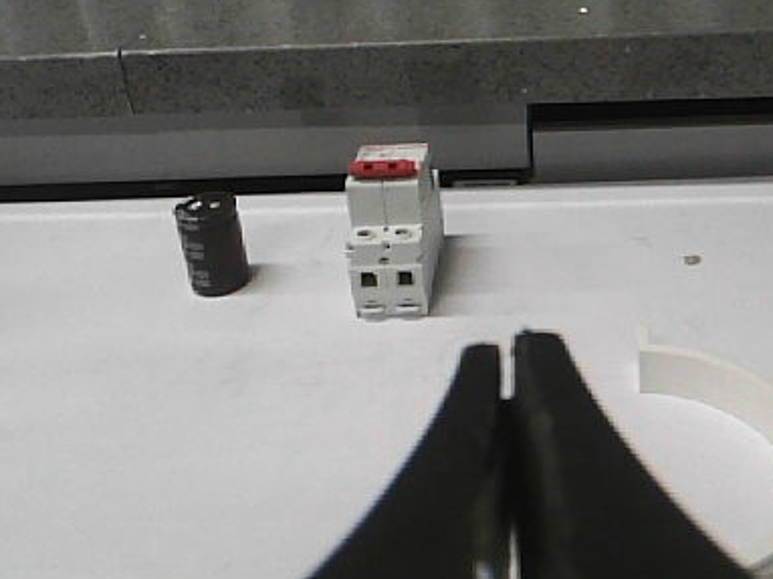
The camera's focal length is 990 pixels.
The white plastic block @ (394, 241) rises 0.07 m from the tabletop.
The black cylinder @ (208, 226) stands 0.05 m high.
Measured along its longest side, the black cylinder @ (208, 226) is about 0.05 m.
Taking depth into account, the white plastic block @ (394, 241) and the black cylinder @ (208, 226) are 0.10 m apart.
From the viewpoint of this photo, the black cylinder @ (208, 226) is 0.49 m away.
